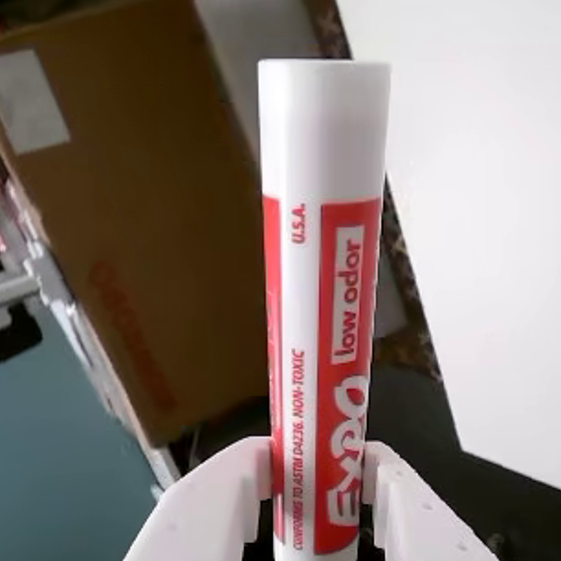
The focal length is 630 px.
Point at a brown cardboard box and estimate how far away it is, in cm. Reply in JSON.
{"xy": [109, 118], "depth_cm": 67.5}
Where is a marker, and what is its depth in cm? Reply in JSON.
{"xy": [323, 109], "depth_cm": 10.6}
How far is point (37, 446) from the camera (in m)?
3.339
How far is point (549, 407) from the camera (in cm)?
48.3
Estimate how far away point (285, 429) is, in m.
0.138
